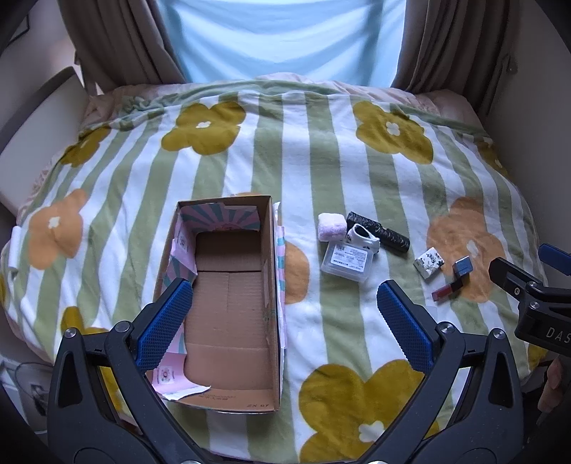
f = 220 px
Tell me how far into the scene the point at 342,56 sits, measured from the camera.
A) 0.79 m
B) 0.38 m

A

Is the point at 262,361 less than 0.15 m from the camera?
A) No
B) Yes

A

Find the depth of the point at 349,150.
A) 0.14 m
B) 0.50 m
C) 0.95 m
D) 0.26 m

B

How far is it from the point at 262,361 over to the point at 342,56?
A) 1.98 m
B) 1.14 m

B

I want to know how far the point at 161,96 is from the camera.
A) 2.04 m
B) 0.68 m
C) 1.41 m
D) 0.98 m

B

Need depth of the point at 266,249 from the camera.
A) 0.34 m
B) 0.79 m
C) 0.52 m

A

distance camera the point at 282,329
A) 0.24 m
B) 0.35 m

A

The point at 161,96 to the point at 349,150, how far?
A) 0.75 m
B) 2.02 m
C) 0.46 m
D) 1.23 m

A

